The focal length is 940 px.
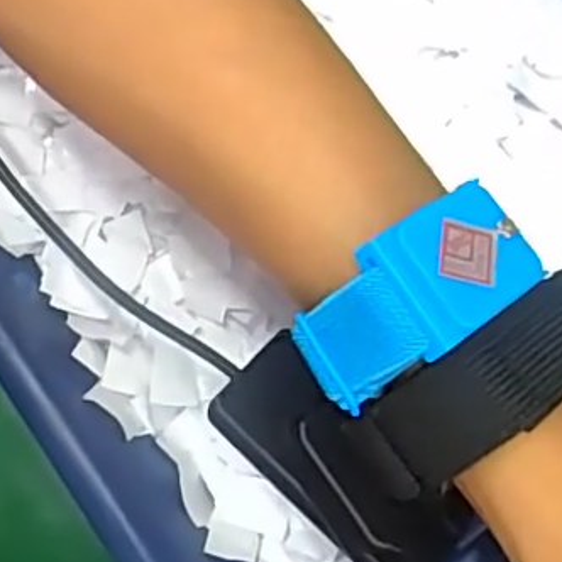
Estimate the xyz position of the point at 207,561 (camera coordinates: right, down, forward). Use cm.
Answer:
(-2.1, 8.0, 27.4)

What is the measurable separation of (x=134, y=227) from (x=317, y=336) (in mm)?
122

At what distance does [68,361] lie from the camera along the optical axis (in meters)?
0.29

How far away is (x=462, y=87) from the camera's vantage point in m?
0.33

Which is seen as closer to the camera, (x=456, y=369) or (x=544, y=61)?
(x=456, y=369)

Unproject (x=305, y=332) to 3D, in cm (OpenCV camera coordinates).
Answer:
(0.5, 1.1, 20.6)

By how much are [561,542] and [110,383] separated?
0.490 ft

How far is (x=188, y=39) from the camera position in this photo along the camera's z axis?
0.666ft

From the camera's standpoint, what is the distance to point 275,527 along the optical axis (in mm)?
284

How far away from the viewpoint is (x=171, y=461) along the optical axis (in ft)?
0.96

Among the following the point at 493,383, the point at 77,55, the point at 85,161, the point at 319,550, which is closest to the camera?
the point at 493,383

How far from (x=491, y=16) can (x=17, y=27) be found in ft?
0.59

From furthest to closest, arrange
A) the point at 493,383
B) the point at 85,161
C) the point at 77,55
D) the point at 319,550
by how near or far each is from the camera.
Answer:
the point at 85,161 → the point at 319,550 → the point at 77,55 → the point at 493,383

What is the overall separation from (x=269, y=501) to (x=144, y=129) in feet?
0.42

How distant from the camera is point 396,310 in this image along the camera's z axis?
7.31 inches

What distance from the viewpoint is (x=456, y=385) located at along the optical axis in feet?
0.62

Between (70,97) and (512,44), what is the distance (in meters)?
0.17

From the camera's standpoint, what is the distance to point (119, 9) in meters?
0.20

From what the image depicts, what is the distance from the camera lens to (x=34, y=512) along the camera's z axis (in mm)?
300

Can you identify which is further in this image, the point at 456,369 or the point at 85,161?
the point at 85,161

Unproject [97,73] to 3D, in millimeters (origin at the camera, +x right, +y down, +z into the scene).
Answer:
(-41, -46, 209)

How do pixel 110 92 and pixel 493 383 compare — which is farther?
pixel 110 92
